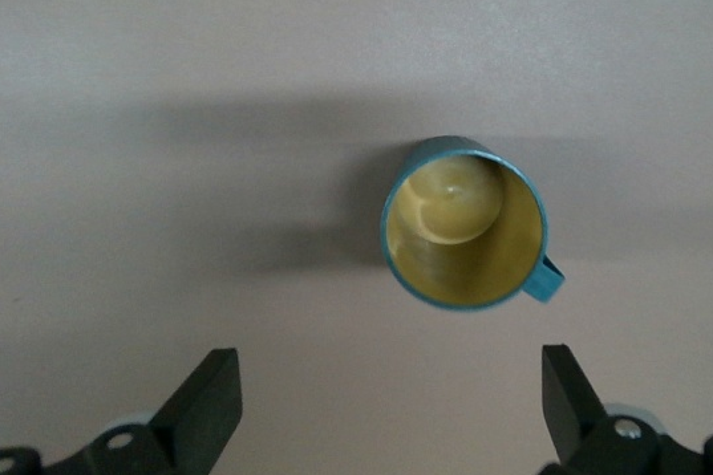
Right or left: which way to slide the gripper toward the cup? Answer: right
the depth at the cup? Give it in centimeters. A rough figure will do. Digits only. Answer: 34
